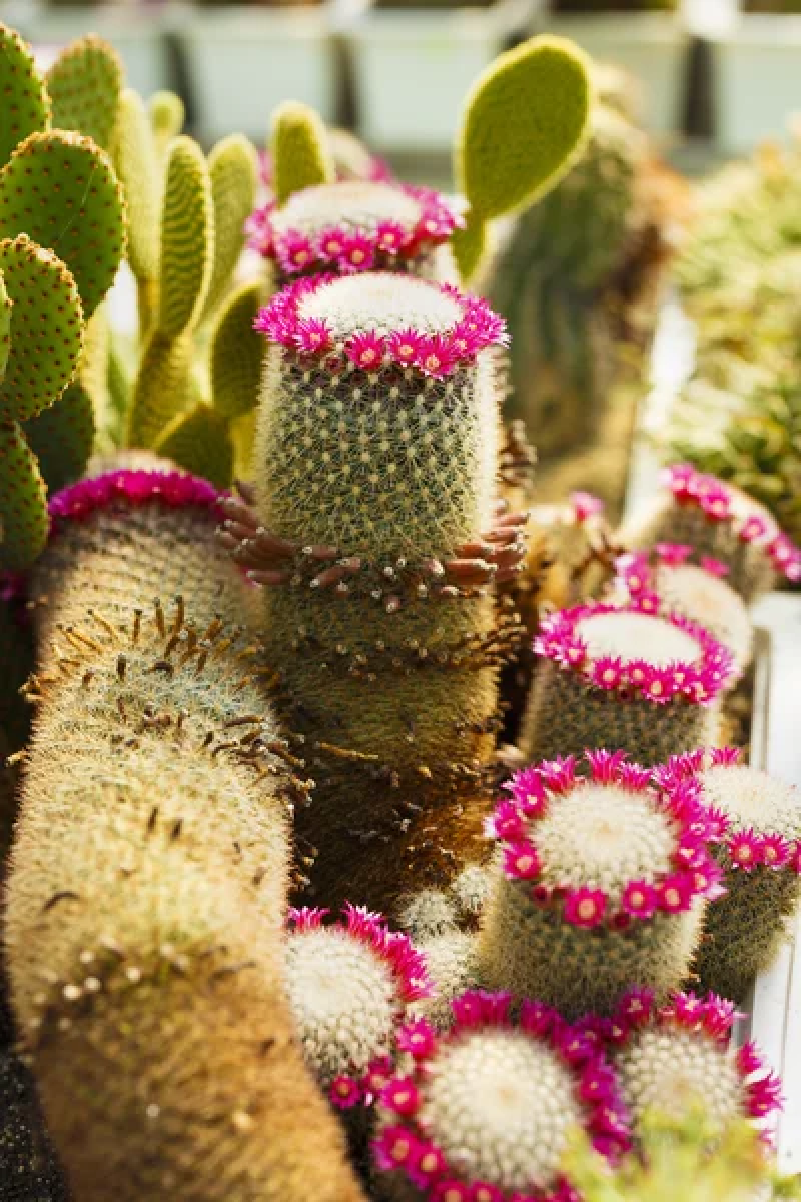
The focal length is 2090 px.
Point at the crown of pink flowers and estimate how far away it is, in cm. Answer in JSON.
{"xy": [539, 1030], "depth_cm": 61.5}
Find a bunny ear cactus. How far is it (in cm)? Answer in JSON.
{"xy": [519, 135], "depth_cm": 80.5}
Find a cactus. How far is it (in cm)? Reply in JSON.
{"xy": [379, 567], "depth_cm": 69.8}
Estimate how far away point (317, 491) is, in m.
0.69
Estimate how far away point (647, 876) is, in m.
0.61
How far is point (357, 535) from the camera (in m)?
0.69
